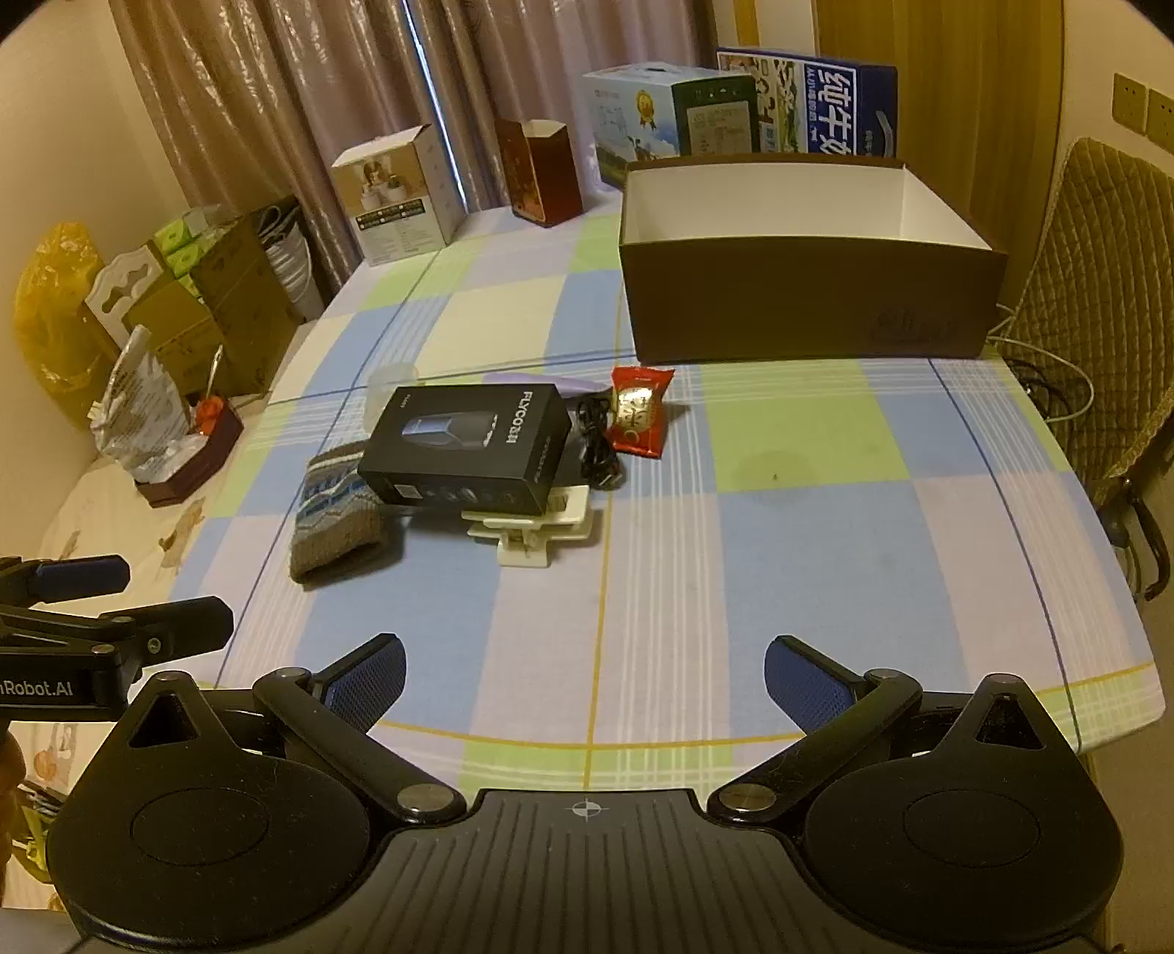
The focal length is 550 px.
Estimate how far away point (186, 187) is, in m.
1.328
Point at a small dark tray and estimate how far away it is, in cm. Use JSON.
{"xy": [193, 475], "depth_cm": 96.2}
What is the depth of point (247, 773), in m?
0.054
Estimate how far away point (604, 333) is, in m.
0.526
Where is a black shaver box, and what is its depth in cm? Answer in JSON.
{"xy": [446, 445], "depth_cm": 34.5}
